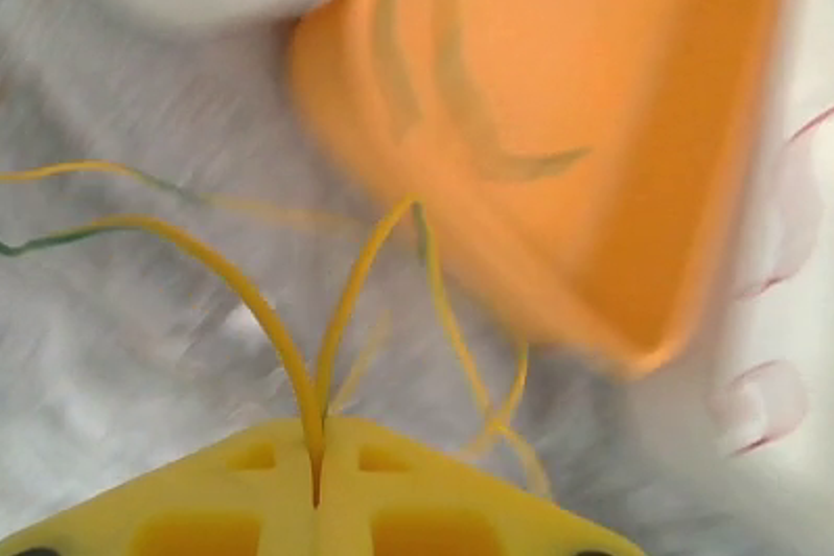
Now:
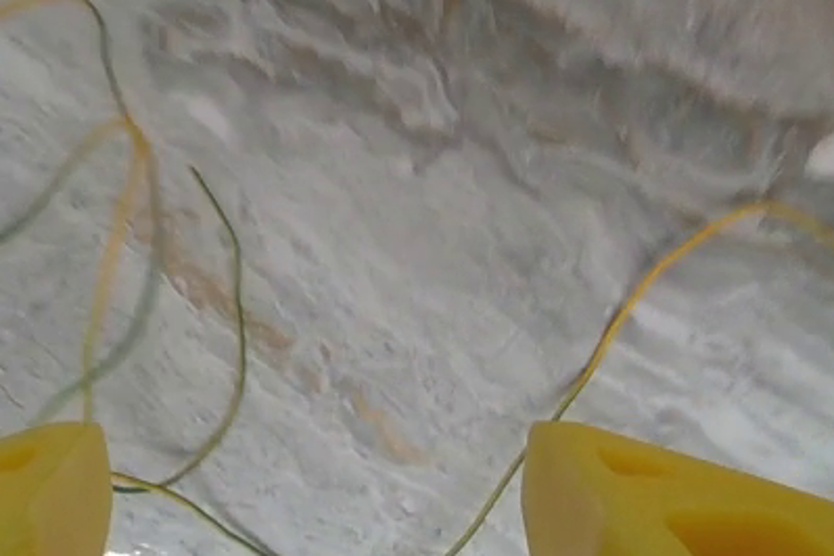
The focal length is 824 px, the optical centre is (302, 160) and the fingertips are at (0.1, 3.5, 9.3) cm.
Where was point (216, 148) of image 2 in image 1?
out of view
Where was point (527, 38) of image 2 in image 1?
[57, 148]
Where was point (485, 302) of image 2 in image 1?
out of view
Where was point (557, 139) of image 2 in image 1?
[52, 239]
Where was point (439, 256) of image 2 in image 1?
out of view
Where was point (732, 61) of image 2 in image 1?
[204, 221]
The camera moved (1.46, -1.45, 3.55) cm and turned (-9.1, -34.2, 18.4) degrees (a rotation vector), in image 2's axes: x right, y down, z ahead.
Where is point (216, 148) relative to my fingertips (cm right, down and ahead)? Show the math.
Same point in image 1: out of view, so can't triangulate
Depth by eye ≈ 25.9 cm
Right of the camera = (x − centre x) × depth / focal length = (216 − 302) × 25.9 / 824 = -2.7 cm
Down from the camera = (y − centre y) × depth / focal length = (148 − 160) × 25.9 / 824 = -0.4 cm
From the fingertips = (right, down, depth) − fingertips = (-2.7, -0.4, 25.9) − (0.1, 3.5, 9.3) = (-2.8, -3.9, 16.6) cm
Between the fingers? no
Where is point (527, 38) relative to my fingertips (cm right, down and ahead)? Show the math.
Same point in image 1: (57, 148)
Lens distortion: small
Corrected for the turn = (57, 148) rotated by (9.1, 34.2, -18.4) degrees = (543, 12)
Disparity in y = 12 − 38 = -26 px
Pixels from centre = 12 − 160 = -148 px
Depth = (focal length × move down − pixels from centre × move ahead) / disparity = (824 × (-1.45) − (-148) × 3.55) / (-26) = (-1194.8 − (-525.4)) / (-26) = -669.4 / (-26) = 25.7 cm
Right of the camera = (x − centre x) × depth / focal length = (527 − 302) × 25.7 / 824 = 7.0 cm
Down from the camera = (y − centre y) × depth / focal length = (38 − 160) × 25.7 / 824 = -3.8 cm
From the fingertips = (right, down, depth) − fingertips = (7.0, -3.8, 25.7) − (0.1, 3.5, 9.3) = (6.9, -7.3, 16.4) cm
Between the fingers? no
